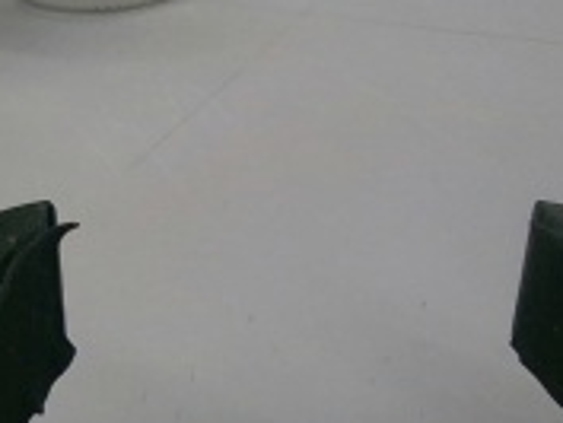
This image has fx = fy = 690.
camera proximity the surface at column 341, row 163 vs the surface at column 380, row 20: surface at column 341, row 163
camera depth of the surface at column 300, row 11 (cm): 32.8
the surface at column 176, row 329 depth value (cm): 18.5
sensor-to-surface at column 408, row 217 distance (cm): 21.1
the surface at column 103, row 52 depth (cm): 31.8
